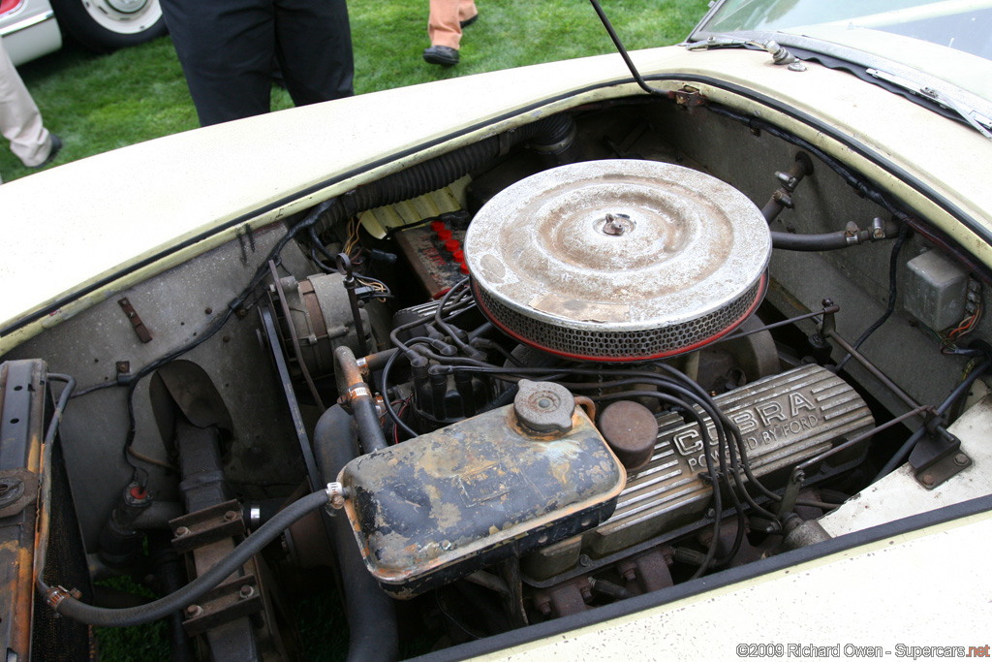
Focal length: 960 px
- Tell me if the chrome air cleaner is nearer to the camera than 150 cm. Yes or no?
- Yes
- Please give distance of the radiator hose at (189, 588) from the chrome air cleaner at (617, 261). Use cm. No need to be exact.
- 61 cm
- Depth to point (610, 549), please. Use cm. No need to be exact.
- 121 cm
